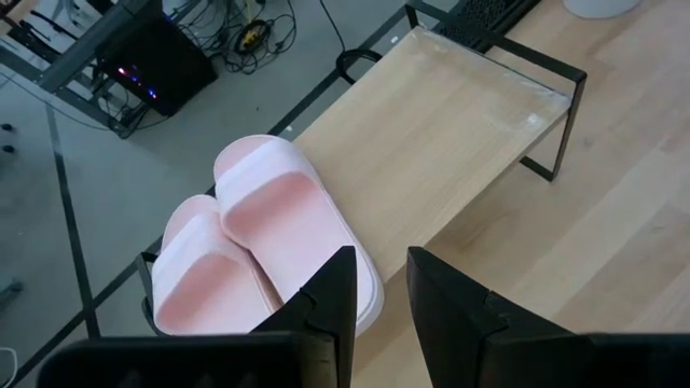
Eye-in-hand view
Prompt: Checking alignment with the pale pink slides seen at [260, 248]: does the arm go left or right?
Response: It's left for the pale pink slides seen at [260, 248].

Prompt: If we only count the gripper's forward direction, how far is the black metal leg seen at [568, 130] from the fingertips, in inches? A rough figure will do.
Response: 9 inches from the fingertips.

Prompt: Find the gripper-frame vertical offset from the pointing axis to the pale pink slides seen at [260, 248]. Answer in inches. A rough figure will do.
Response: In the gripper frame, the vertical correction needed to align with the pale pink slides seen at [260, 248] is 4 inches down.

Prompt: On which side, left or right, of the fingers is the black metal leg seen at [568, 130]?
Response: Right, as far as I can tell.

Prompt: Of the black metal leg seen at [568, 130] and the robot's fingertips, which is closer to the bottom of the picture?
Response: The robot's fingertips are nearer the bottom of the picture than the black metal leg seen at [568, 130].

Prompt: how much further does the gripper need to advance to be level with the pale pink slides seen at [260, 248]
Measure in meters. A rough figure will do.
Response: 0.19 meters or so.

